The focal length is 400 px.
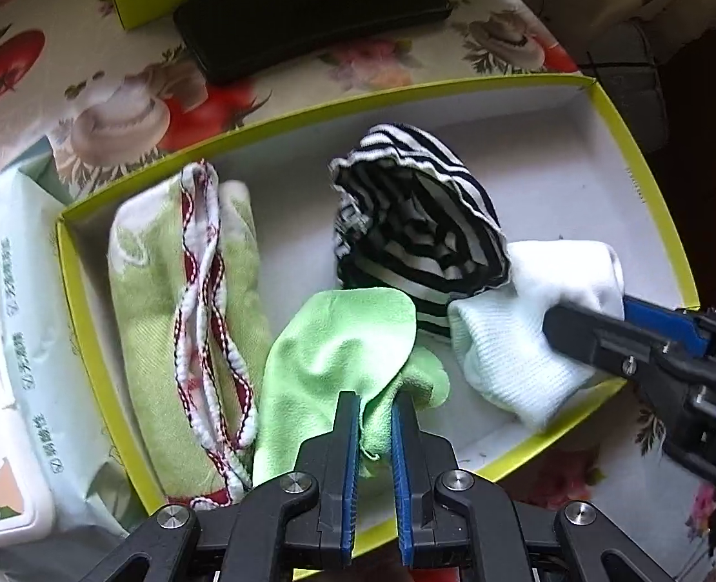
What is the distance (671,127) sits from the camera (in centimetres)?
53.4

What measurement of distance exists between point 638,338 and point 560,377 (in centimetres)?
3.4

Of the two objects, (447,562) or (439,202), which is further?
(439,202)

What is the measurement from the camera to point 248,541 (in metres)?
0.060

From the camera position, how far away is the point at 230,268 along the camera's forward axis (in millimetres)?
122

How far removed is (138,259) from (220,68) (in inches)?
4.38

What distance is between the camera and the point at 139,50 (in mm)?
171

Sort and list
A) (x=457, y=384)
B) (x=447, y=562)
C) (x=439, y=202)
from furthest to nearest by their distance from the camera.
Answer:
1. (x=457, y=384)
2. (x=439, y=202)
3. (x=447, y=562)

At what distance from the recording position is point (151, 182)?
0.415 feet

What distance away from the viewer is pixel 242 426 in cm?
10.4

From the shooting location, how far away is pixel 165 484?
111mm

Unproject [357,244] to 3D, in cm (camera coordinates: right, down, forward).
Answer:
(0.0, -1.7, 14.0)

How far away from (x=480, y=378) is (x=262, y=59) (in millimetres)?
181

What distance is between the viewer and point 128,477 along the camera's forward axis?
102 millimetres

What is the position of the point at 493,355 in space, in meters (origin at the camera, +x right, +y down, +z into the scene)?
(0.048, 0.023, 0.134)

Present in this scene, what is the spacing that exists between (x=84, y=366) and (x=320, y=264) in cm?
10.0

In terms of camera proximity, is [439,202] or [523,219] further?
[523,219]

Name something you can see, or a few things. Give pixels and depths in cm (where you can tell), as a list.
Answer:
- black case [307, 10]: 18.3 cm
- white sock [509, 347]: 13.5 cm
- tray [71, 284]: 11.3 cm
- tablecloth [19, 62]
- bright green cloth [333, 347]: 12.7 cm
- black-and-white striped cloth [419, 231]: 14.1 cm
